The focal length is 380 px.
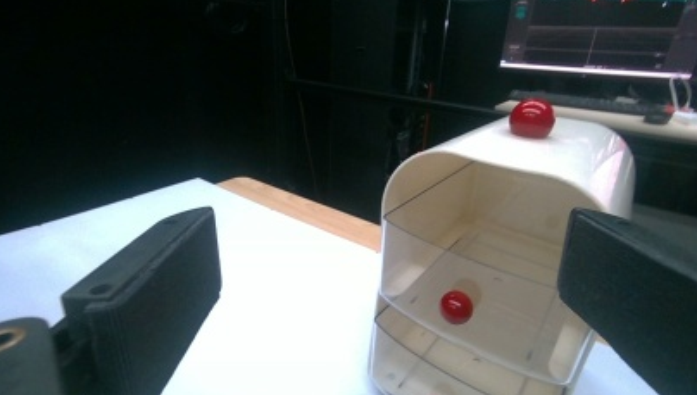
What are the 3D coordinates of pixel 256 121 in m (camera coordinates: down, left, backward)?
(-0.337, 0.410, -1.664)

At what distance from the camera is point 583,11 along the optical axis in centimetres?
129.8

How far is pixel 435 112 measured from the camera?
3.856 ft

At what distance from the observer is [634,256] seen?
2.72 inches

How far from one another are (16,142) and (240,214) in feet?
2.781

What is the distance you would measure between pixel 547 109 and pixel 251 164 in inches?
62.54

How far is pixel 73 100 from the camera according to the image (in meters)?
1.071

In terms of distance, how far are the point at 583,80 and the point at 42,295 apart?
5.344 ft

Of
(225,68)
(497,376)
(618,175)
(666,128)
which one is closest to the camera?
(618,175)

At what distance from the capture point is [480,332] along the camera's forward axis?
21.2 cm

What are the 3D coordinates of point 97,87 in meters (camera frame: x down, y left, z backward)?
(-0.331, 0.753, -1.112)

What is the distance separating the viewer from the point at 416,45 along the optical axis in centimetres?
204.6

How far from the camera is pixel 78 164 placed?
1.127m

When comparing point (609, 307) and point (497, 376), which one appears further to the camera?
point (497, 376)

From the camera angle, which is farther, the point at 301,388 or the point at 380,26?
the point at 380,26

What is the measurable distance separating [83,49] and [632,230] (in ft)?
4.411

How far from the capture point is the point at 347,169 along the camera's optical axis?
1883mm

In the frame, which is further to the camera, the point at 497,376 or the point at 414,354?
the point at 414,354

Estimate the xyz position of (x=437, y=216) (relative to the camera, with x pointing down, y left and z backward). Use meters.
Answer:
(0.016, -0.073, -0.307)

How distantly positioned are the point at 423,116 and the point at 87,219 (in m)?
1.864

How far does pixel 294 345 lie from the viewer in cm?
34.4

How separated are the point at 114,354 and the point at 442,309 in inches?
6.61

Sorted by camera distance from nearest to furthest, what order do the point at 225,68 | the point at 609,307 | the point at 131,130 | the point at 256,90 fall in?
the point at 609,307
the point at 131,130
the point at 225,68
the point at 256,90
